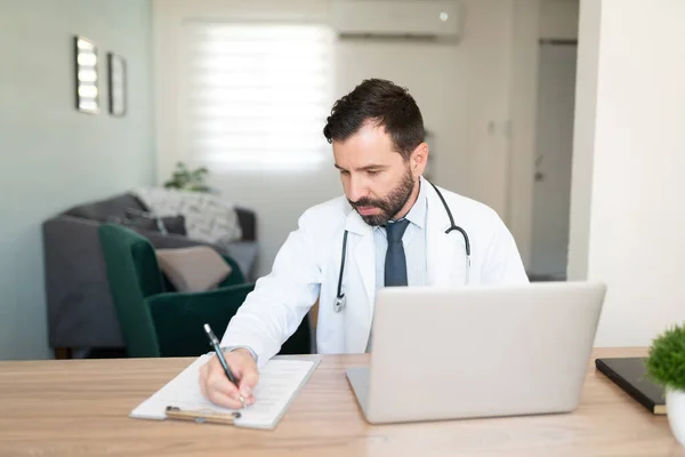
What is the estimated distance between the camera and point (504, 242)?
168 centimetres

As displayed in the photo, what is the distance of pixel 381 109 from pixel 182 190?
4.39m

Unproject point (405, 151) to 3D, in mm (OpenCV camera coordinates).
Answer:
(153, -187, 1534)

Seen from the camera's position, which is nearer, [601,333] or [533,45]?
[601,333]

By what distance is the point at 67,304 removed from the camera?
3.39 meters

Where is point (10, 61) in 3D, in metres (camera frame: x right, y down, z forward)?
(-1.56, -0.79, 2.99)

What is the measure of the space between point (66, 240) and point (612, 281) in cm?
267

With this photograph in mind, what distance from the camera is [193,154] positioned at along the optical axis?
20.0 feet

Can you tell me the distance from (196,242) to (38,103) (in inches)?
42.8

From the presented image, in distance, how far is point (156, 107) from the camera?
19.7ft

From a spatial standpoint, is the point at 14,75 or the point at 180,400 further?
the point at 14,75

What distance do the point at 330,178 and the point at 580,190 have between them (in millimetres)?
4239

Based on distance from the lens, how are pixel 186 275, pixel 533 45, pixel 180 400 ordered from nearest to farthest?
1. pixel 180 400
2. pixel 186 275
3. pixel 533 45

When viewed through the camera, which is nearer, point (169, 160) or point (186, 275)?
point (186, 275)

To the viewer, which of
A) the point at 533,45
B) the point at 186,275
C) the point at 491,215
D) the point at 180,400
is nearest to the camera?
the point at 180,400

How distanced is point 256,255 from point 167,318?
2494 millimetres

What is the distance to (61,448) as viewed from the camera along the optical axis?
3.06 ft

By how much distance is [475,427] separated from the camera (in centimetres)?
101

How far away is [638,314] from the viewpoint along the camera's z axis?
2.01 meters

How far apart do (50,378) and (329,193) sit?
16.4 feet

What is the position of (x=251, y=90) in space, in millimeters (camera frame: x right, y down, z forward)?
(-869, -1317, 6066)

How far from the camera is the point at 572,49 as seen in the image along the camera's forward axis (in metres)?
6.07

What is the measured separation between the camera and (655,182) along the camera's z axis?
1938 mm
